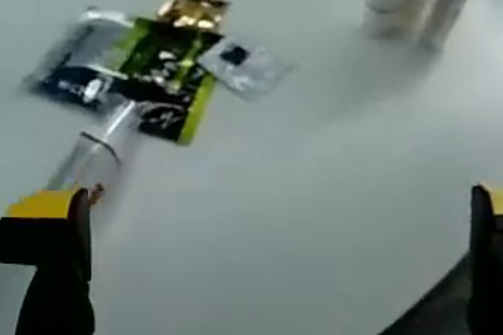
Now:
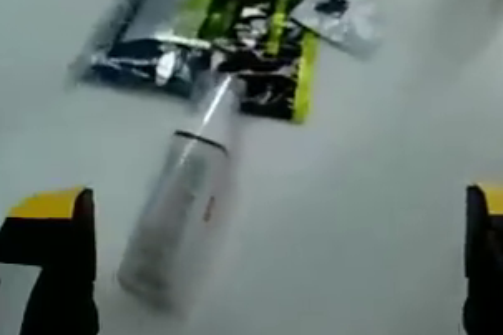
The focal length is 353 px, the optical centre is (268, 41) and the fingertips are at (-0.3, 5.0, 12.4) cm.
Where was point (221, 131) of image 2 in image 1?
[119, 143]
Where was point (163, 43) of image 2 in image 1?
[93, 72]
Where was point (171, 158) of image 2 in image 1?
[74, 158]
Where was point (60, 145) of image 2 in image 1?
[6, 138]
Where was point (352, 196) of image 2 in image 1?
[216, 208]
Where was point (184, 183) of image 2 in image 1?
[80, 172]
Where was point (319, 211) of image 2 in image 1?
[186, 216]
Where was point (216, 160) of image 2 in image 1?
[108, 164]
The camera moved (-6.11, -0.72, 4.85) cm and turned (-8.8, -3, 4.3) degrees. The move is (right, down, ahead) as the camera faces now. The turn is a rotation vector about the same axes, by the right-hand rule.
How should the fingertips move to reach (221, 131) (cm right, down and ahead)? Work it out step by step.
Same point in image 1: (119, 143)
Lens distortion: too large to triangulate
Depth by eye ≈ 17.0 cm
Right of the camera ≈ -2.3 cm
Down from the camera ≈ 4.5 cm
Offset = (right, down, depth) − fingertips = (-2.3, 4.5, 17.0) − (-0.3, 5.0, 12.4) = (-2.0, -0.5, 4.6) cm
Would the fingertips close on that exact spot? no
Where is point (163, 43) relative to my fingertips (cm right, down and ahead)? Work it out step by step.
Same point in image 1: (93, 72)
Lens distortion: too large to triangulate
Depth by eye ≈ 23.0 cm
Right of the camera ≈ -7.1 cm
Down from the camera ≈ 0.1 cm
Offset = (right, down, depth) − fingertips = (-7.1, 0.1, 23.0) − (-0.3, 5.0, 12.4) = (-6.8, -4.9, 10.6) cm
Would the fingertips close on that exact spot? no
